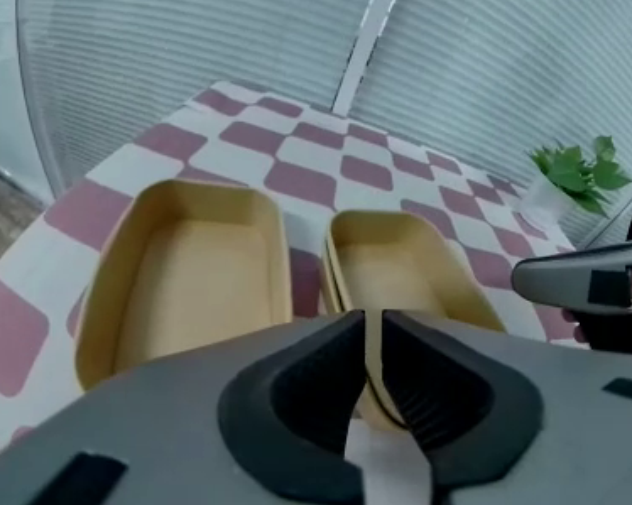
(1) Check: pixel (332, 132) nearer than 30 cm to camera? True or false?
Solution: false
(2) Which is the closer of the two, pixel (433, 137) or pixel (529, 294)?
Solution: pixel (529, 294)
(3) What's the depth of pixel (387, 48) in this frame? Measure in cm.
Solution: ~37.0 cm
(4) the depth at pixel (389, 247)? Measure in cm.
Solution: ~24.2 cm
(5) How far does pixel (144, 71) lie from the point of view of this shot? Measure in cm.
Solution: ~46.3 cm
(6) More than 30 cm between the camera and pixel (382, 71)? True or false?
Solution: true
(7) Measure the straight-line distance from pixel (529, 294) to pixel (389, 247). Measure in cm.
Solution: ~13.3 cm
